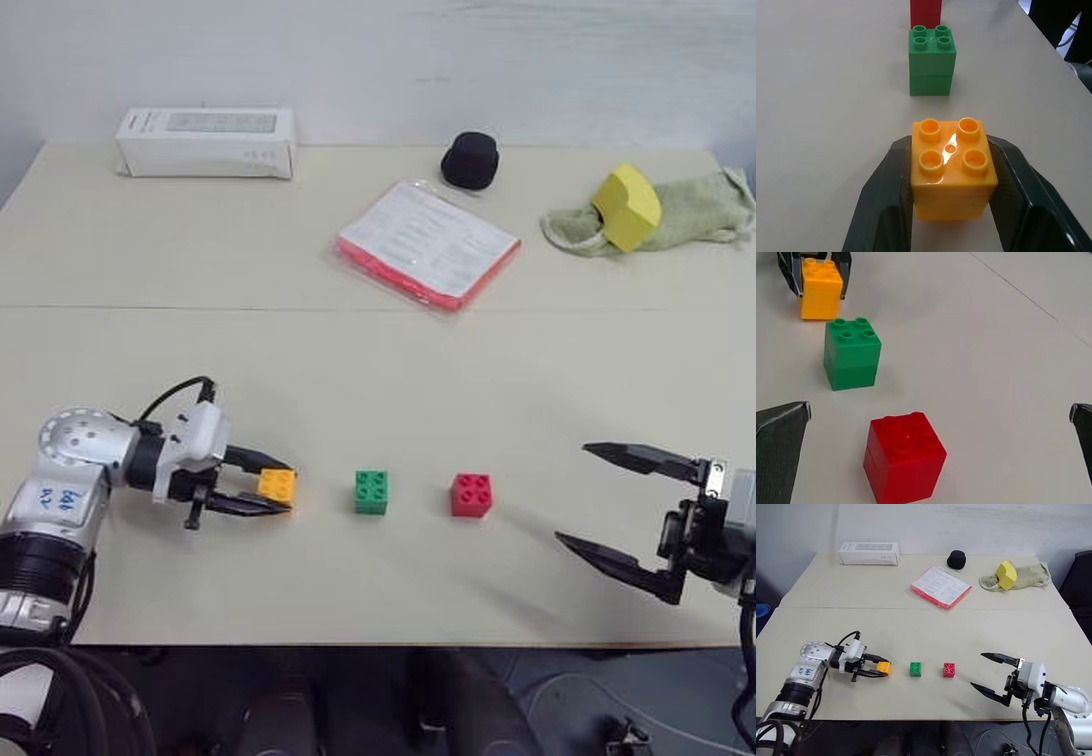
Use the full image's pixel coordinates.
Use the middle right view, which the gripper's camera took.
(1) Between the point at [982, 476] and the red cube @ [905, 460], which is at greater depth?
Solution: point at [982, 476]
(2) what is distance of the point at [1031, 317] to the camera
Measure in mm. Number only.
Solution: 429
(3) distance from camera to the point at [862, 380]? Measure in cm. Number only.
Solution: 26.8
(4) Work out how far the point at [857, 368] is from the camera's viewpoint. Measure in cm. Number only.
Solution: 25.9
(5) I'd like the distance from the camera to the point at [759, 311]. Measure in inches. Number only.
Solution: 12.5
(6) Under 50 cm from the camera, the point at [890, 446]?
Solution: yes
